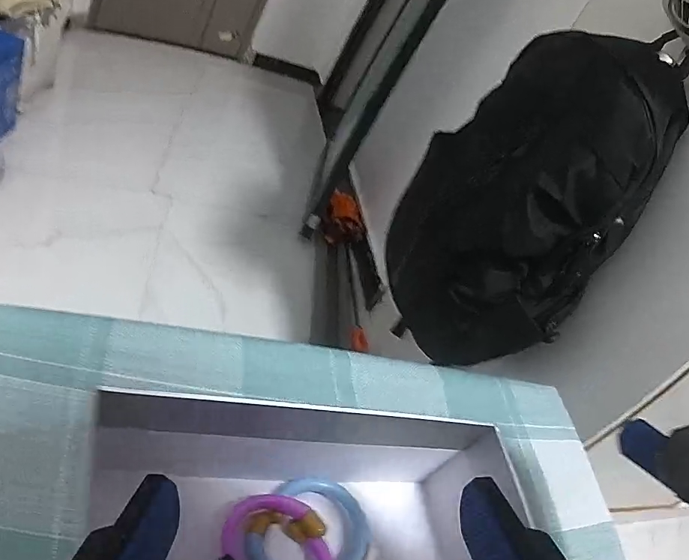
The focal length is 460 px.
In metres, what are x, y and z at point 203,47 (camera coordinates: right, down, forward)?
(-0.669, -1.200, 2.044)

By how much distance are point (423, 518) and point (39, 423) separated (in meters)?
0.20

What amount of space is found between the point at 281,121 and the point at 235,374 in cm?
160.5

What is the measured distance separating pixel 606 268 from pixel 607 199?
131mm

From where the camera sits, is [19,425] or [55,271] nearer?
[19,425]

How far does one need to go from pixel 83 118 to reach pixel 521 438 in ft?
4.55

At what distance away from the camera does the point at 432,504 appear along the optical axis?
0.23 metres

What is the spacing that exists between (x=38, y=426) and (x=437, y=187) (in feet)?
1.69

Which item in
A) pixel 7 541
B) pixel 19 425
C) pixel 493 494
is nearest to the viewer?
pixel 493 494

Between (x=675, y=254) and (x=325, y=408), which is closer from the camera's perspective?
(x=325, y=408)

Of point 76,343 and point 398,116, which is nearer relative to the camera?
point 76,343

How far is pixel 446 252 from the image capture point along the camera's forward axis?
52.8 cm

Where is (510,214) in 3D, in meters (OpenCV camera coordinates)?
(0.171, -0.072, 0.455)

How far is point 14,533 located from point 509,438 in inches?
12.02

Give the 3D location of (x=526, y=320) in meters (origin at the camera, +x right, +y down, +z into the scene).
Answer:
(0.200, 0.038, 0.480)

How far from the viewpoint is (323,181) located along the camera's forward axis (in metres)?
1.10

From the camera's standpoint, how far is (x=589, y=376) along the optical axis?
0.48 m

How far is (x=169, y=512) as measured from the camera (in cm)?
9.3

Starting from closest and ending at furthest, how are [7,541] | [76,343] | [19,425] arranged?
[7,541], [19,425], [76,343]

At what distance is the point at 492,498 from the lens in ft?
0.30

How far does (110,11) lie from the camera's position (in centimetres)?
179.1

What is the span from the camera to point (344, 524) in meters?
0.19

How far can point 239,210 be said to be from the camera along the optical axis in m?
1.12
